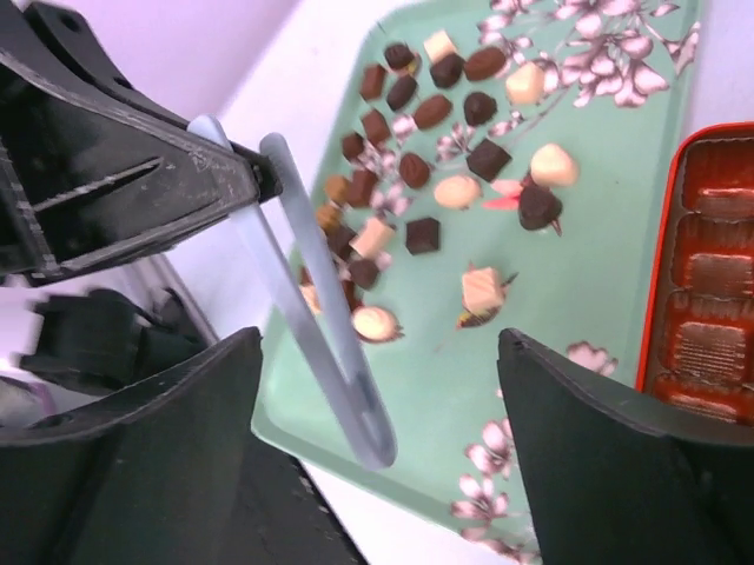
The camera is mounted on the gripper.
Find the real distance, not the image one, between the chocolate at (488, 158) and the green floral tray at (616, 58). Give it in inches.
4.7
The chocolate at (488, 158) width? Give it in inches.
1.0
